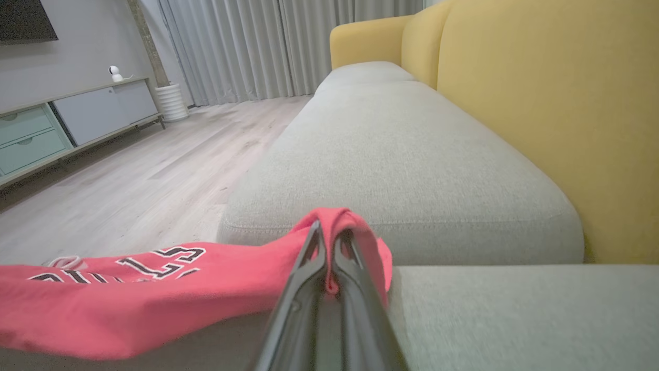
Prompt: For the spot at pixel (63,170) and the spot at pixel (228,164), whose distance to the camera is larger?
1) the spot at pixel (228,164)
2) the spot at pixel (63,170)
Response: 2)

Prompt: Would you say the spot at pixel (431,249) sits under 0.8m away from the camera?
1) Yes
2) No
Response: 1)

Prompt: The spot at pixel (504,347) or the spot at pixel (174,164), which one's closer?
1) the spot at pixel (504,347)
2) the spot at pixel (174,164)
Response: 1)

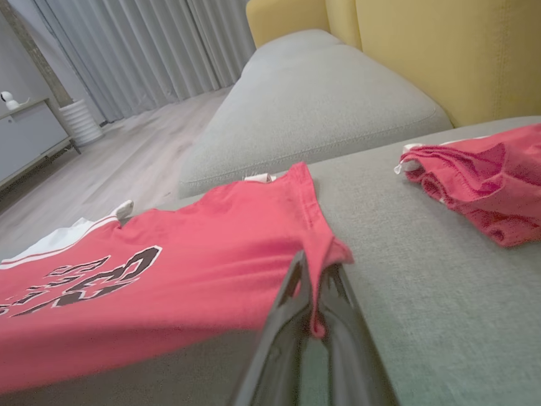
Prompt: For the spot at pixel (388,208) and the spot at pixel (157,126), whose distance to the camera is larger?
1) the spot at pixel (388,208)
2) the spot at pixel (157,126)
Response: 2)

Prompt: Would you say the spot at pixel (428,271) sits under 0.4m away from the camera?
1) No
2) Yes
Response: 2)

Prompt: The spot at pixel (227,378) or the spot at pixel (369,154), which one's closer?
1) the spot at pixel (227,378)
2) the spot at pixel (369,154)
Response: 1)

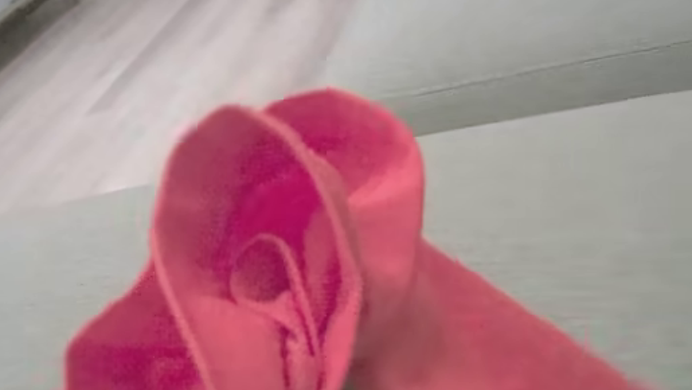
Prompt: For the spot at pixel (526,16) and the spot at pixel (234,49), whose distance to the camera is larger?
1) the spot at pixel (526,16)
2) the spot at pixel (234,49)
Response: 2)

Prompt: Would you say the spot at pixel (441,127) sits under 0.3m away from the camera?
1) No
2) Yes
Response: 1)

Prompt: The spot at pixel (51,14) or the spot at pixel (477,236), which one's closer?
1) the spot at pixel (51,14)
2) the spot at pixel (477,236)
Response: 2)

